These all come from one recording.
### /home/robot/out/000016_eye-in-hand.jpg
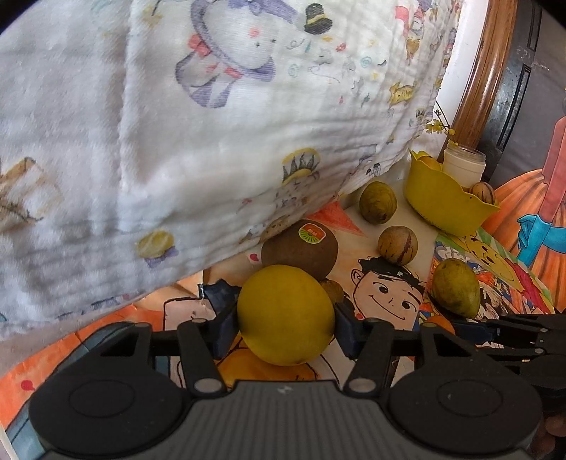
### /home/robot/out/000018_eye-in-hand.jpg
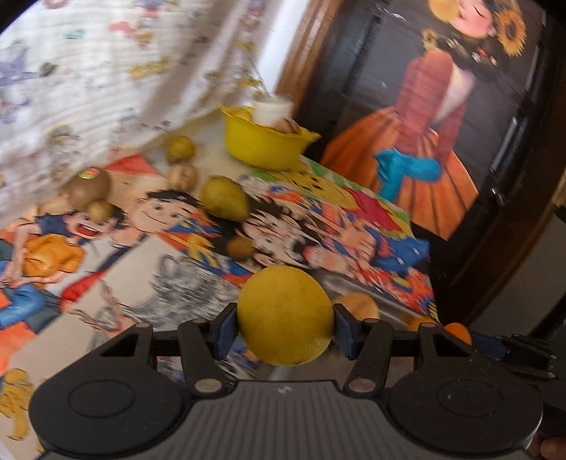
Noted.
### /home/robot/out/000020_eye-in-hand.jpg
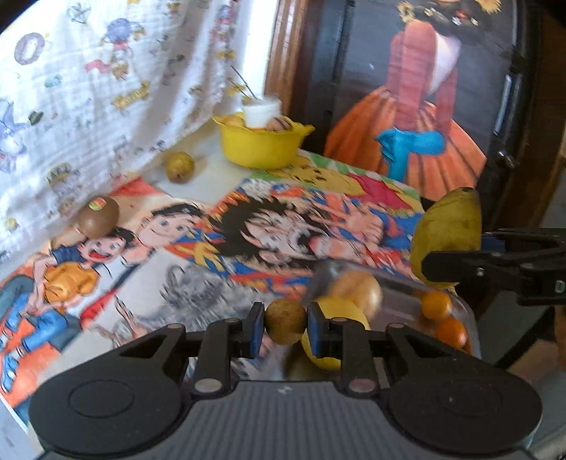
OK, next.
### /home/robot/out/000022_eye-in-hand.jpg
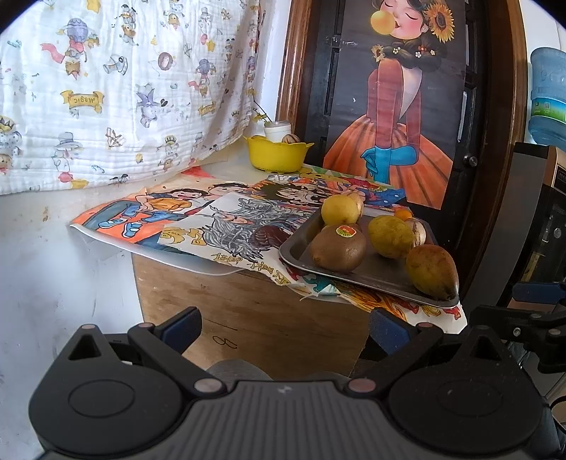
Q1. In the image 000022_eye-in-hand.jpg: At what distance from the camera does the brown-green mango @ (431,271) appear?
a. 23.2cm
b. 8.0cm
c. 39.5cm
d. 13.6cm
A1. a. 23.2cm

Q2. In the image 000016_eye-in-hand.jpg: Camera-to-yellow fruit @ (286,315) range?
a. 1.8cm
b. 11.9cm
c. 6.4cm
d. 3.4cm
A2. b. 11.9cm

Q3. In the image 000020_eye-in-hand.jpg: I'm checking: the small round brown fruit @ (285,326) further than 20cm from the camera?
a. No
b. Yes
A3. a. No

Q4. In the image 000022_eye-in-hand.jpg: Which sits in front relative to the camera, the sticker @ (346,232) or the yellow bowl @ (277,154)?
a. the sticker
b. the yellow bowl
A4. a. the sticker

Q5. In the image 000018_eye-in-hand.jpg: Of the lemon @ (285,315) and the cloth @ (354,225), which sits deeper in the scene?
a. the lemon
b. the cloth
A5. b. the cloth

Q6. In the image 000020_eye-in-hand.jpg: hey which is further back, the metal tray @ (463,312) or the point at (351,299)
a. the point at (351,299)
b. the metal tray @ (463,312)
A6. b. the metal tray @ (463,312)

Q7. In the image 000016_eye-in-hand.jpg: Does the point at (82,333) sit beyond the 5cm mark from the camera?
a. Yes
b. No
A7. a. Yes

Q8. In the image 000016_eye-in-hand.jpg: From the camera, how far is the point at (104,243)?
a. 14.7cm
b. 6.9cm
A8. b. 6.9cm

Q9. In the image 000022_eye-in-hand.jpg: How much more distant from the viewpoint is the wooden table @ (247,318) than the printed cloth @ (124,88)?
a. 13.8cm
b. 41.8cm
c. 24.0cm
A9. a. 13.8cm

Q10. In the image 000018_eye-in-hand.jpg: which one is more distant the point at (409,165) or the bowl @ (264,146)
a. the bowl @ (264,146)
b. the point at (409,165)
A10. b. the point at (409,165)

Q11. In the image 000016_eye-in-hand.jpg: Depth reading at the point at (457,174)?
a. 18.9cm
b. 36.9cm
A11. b. 36.9cm

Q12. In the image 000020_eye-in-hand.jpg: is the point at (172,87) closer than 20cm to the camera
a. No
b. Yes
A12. a. No

